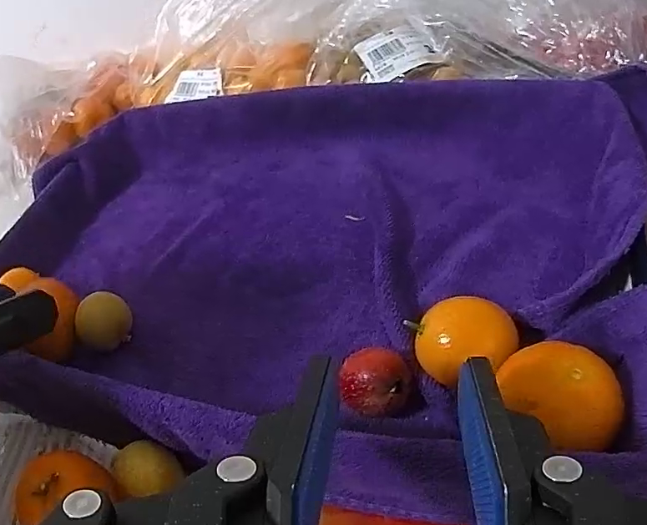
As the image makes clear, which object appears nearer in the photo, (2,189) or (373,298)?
(373,298)

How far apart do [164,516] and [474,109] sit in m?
0.242

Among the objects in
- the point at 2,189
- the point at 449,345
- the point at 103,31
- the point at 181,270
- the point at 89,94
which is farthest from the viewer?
the point at 103,31

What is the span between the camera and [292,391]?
190 mm

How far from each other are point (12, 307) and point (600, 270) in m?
0.218

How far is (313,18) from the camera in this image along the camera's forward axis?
0.356m

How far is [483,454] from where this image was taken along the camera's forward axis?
0.086 metres

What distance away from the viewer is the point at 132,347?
0.744ft

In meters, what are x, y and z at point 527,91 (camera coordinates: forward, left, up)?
(0.241, -0.104, 0.089)

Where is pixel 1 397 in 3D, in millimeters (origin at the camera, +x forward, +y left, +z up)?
(224, 170, -70)

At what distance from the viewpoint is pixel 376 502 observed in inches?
5.62

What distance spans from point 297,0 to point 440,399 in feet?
1.054

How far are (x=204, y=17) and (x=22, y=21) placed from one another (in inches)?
11.04

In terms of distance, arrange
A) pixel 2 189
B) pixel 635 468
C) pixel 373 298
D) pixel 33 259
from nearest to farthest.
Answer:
pixel 635 468 < pixel 373 298 < pixel 33 259 < pixel 2 189

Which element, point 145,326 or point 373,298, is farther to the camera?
point 145,326

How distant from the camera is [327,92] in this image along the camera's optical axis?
0.951 feet

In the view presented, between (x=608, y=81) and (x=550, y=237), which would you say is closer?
(x=550, y=237)

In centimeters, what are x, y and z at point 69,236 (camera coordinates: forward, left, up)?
(30.4, 16.4, 1.5)

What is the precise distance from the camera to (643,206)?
6.37 inches

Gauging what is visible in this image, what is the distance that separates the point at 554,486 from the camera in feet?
0.232

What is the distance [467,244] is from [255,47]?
24.0 centimetres

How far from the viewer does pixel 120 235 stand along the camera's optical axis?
296mm

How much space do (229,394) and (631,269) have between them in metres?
0.156
